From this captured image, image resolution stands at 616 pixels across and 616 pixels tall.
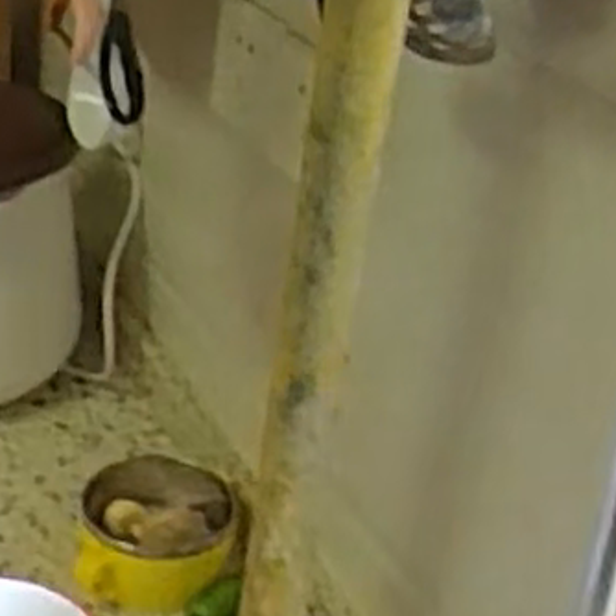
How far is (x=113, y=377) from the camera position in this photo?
1.009 metres

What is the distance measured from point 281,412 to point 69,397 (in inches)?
17.19

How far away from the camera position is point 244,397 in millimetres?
890

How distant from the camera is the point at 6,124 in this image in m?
0.930

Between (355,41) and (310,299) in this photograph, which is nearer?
(355,41)

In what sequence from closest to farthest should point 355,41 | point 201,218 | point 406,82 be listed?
point 355,41 < point 406,82 < point 201,218

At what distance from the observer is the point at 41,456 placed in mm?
929

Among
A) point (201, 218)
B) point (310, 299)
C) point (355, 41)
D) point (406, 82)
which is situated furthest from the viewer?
point (201, 218)

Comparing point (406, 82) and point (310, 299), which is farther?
point (406, 82)

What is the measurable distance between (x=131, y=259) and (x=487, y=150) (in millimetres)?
455

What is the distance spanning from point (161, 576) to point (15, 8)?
0.521 m

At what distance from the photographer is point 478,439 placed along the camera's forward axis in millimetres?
661

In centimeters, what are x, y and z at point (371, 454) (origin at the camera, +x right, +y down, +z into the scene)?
(3.6, 8.2, 75.3)

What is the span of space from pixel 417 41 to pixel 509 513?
243 millimetres

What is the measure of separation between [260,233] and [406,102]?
211mm

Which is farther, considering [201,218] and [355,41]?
[201,218]

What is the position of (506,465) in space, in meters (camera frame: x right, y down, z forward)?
(0.095, 0.075, 0.643)

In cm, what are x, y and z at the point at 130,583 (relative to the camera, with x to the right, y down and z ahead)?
(-10.6, 16.3, 79.2)

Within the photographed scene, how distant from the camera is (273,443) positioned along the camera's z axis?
0.600 m

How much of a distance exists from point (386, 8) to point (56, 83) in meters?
0.587

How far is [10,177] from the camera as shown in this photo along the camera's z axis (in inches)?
34.40

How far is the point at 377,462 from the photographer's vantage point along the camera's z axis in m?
0.752

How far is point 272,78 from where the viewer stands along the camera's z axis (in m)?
0.776
